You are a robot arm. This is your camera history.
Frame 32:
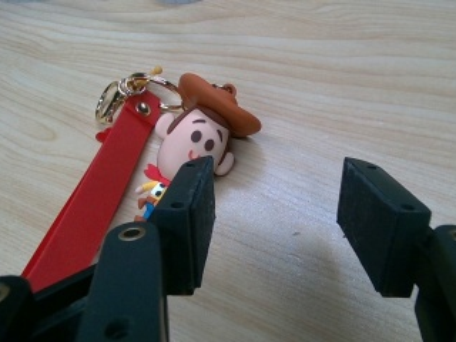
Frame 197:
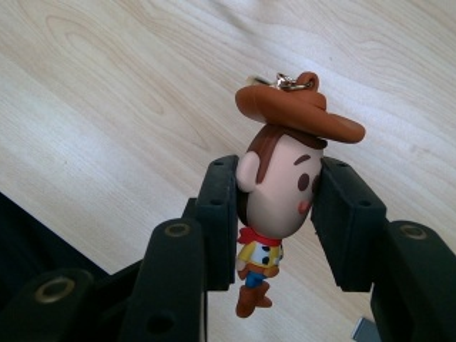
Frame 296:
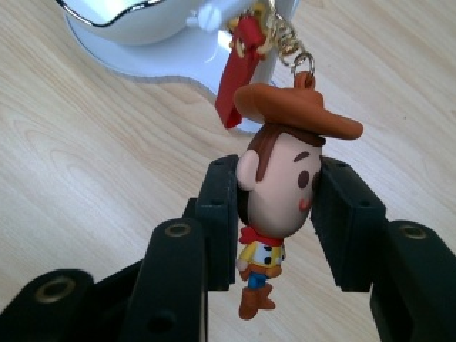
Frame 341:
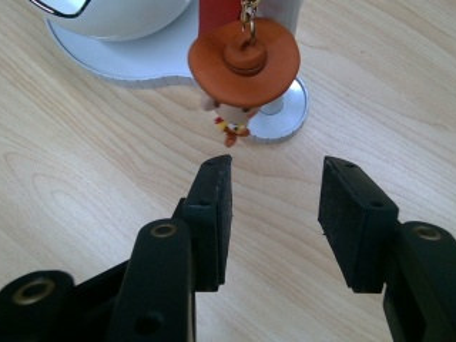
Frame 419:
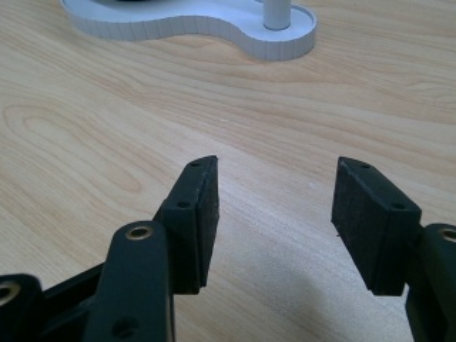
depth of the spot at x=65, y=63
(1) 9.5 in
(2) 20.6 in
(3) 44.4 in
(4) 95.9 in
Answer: 1
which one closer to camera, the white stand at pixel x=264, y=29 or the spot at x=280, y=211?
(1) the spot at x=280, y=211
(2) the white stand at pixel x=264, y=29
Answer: 1
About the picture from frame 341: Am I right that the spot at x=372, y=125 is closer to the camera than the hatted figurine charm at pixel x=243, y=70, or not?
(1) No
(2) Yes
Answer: 1
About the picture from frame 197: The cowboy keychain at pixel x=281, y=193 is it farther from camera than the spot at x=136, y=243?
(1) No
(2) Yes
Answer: 1
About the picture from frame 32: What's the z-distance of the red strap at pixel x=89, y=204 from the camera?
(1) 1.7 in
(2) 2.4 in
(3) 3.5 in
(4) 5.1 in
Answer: 4
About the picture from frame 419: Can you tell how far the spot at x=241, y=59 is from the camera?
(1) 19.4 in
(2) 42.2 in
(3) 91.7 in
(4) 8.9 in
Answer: 4
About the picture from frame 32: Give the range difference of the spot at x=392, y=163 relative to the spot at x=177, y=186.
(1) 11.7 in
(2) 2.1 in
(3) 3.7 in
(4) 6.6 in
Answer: 2
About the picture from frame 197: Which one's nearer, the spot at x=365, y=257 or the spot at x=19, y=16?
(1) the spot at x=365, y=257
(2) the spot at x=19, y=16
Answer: 1
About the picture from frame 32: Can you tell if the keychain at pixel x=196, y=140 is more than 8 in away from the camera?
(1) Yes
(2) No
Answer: 2
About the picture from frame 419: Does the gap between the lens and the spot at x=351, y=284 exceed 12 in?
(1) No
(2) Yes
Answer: 1
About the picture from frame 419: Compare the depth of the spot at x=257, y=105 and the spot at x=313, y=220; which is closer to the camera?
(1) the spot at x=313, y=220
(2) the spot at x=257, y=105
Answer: 1
